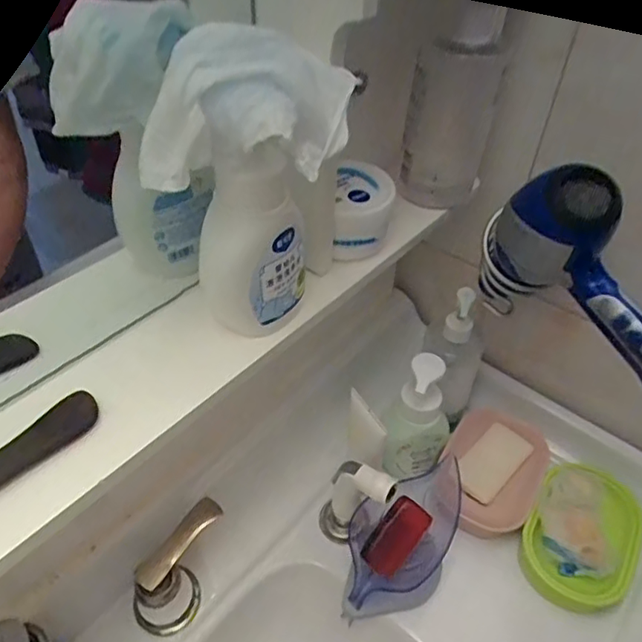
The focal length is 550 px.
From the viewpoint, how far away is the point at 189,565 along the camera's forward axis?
22.13 inches

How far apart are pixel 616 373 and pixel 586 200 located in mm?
311

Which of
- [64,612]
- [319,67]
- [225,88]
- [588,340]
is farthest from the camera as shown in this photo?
[588,340]

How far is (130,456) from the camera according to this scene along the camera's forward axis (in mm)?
332

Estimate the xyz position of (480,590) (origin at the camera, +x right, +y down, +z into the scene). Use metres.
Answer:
(0.167, 0.283, 0.577)

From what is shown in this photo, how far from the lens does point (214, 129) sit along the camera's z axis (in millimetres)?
289

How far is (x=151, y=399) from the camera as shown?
35.5cm

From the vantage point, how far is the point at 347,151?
0.536m

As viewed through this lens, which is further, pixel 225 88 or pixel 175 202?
pixel 175 202

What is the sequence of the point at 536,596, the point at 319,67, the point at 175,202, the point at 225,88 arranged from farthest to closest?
the point at 536,596 > the point at 175,202 > the point at 319,67 > the point at 225,88

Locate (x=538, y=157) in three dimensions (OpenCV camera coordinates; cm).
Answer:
(23.0, -17.3, 58.1)

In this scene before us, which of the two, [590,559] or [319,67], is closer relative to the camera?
[319,67]

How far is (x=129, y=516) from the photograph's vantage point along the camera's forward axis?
0.527 m

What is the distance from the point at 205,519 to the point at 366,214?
315mm

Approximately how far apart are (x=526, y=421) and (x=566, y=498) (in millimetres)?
109

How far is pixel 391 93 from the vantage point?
0.476 metres

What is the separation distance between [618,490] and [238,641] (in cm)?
44.8

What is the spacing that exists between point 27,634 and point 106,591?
0.152 metres

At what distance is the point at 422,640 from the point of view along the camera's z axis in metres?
0.547

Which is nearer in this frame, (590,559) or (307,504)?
(590,559)

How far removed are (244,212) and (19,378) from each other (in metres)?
0.187

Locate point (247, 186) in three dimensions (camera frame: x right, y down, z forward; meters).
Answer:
(-0.044, -0.081, 0.331)

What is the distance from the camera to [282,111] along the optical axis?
0.277 m
